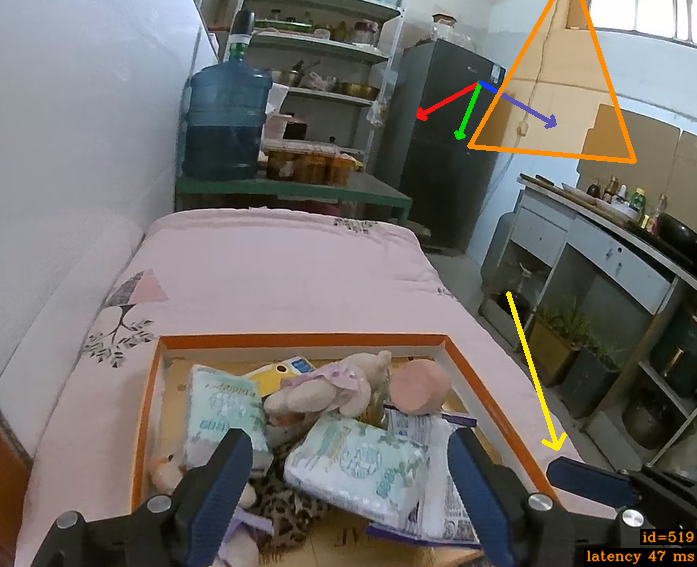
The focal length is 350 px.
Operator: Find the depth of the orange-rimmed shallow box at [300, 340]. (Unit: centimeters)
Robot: 31.8 centimeters
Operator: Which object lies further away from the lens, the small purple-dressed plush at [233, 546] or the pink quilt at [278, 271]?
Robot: the pink quilt
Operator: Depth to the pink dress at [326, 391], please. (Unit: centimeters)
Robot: 20.3 centimeters
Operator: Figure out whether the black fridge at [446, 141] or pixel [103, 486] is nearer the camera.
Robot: pixel [103, 486]
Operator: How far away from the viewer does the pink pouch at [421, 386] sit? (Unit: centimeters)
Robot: 22.3 centimeters
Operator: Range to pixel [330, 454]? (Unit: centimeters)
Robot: 18.2 centimeters
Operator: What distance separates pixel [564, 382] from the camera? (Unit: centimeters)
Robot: 118.7 centimeters
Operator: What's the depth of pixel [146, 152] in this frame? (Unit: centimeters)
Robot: 57.3 centimeters
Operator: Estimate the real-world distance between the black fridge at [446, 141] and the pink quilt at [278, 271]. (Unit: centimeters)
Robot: 198.2 centimeters
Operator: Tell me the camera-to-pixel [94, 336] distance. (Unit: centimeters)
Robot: 30.4 centimeters
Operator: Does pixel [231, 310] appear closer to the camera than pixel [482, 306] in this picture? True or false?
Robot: true
